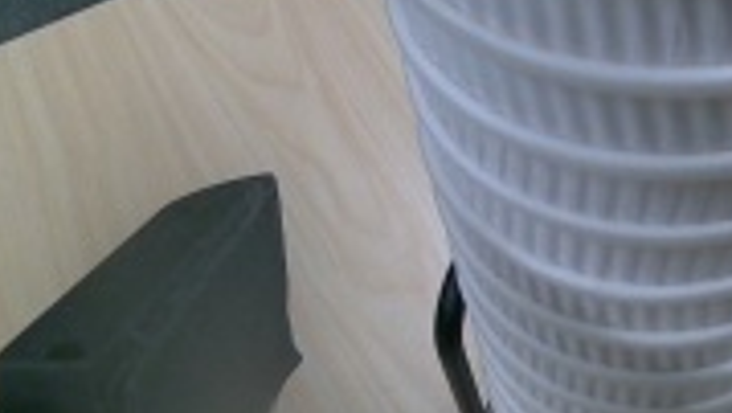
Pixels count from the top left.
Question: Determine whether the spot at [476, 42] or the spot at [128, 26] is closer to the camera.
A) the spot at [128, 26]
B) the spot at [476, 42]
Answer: B

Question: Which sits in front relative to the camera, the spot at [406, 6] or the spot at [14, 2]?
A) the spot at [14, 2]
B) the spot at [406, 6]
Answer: B

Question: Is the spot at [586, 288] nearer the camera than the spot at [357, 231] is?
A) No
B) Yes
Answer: B

